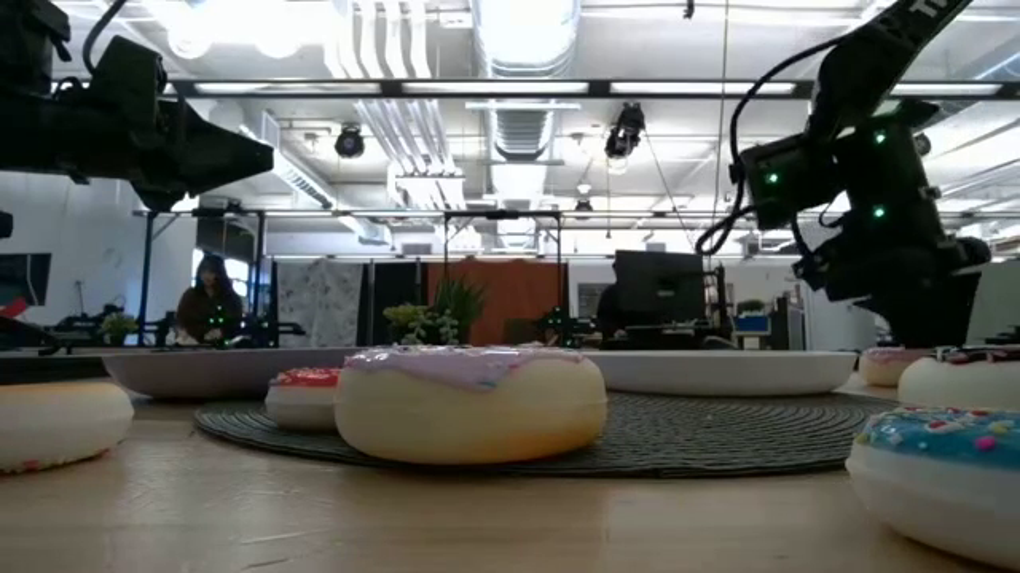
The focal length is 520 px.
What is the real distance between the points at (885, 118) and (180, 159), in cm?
56.3
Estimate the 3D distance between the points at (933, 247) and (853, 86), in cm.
14.3
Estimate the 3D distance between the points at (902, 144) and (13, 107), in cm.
67.1
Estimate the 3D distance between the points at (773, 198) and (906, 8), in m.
0.18
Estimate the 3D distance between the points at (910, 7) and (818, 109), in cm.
11.1
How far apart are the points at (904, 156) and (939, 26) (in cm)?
12.2
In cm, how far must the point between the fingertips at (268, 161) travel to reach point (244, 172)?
2.3
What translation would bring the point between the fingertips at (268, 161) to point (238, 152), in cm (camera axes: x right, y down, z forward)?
-1.3, -0.1, -2.8
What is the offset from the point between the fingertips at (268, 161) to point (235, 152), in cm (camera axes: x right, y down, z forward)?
-1.4, -0.1, -3.0
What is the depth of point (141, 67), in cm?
35.2
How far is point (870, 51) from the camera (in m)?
0.42
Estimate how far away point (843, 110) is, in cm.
42.4
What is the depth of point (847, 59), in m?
0.43
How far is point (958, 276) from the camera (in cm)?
44.5
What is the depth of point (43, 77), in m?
0.40
